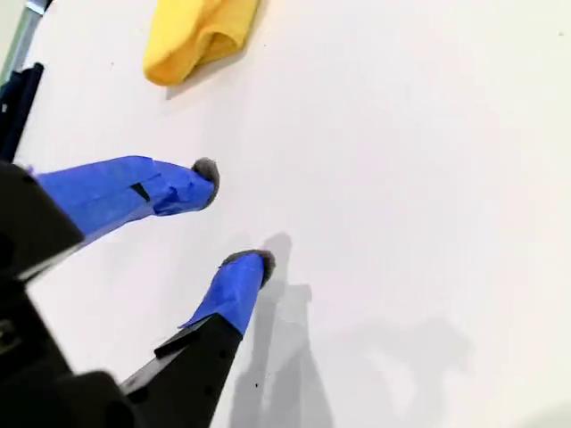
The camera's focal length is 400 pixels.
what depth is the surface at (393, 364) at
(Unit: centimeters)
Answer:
Roughly 12 centimeters.
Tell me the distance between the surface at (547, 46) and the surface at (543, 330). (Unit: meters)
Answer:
Around 0.08 meters.
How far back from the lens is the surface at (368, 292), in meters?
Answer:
0.13 meters.
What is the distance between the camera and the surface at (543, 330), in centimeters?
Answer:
It's roughly 10 centimeters from the lens.
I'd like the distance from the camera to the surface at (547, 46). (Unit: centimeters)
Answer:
It's about 11 centimeters away.
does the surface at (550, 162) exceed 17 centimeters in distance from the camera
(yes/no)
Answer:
No
